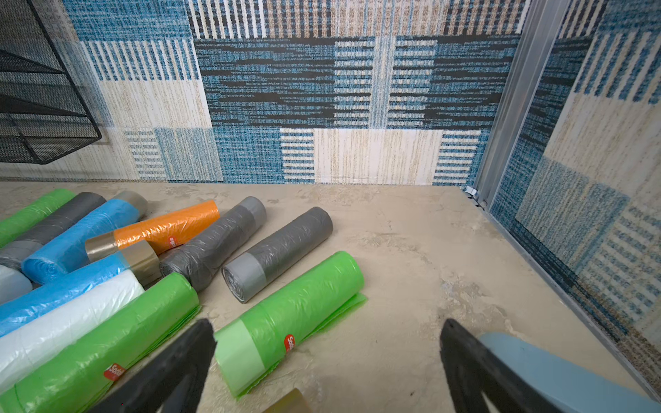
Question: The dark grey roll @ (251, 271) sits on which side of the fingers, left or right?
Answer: left

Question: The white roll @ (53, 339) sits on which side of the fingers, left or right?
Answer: left

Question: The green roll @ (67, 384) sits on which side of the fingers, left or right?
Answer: left

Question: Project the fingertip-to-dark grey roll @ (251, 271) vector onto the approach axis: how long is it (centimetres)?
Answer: 13 cm

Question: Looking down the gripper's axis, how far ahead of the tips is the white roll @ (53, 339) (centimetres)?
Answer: 6 cm

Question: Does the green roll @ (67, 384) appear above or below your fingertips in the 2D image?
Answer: below

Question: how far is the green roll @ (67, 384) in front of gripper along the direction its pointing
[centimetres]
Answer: 3 cm

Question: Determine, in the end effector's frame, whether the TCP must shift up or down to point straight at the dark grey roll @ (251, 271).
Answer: down

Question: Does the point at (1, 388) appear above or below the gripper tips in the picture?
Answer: below

